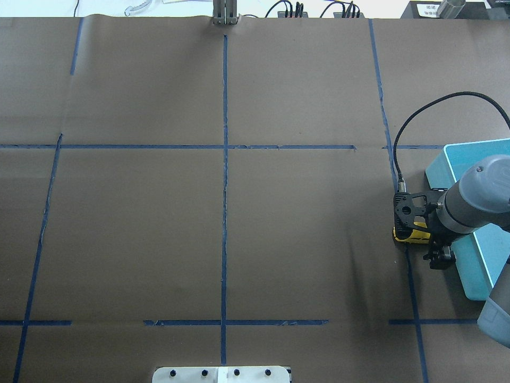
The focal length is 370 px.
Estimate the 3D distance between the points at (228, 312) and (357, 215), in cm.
35.9
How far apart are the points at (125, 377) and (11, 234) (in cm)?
39.8
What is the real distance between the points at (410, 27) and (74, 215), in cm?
100.5
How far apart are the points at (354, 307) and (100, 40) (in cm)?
91.9
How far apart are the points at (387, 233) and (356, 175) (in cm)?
15.0
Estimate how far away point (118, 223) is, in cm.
82.7
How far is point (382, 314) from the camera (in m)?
0.77
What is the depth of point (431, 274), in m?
0.79
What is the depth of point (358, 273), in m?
0.79
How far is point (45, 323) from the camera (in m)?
0.75
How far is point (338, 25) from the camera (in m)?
1.03
